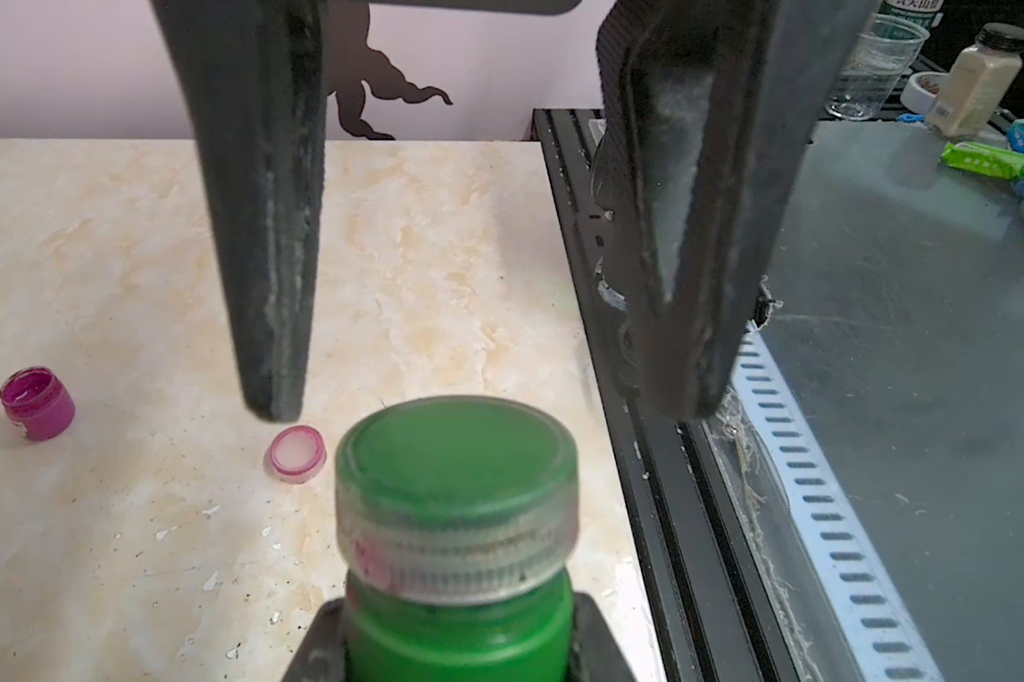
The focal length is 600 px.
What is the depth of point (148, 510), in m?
0.350
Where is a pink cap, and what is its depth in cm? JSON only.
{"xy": [37, 401], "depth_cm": 36.9}
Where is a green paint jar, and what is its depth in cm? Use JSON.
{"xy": [442, 591], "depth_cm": 7.2}
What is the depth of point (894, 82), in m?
0.778
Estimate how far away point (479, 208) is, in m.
0.587
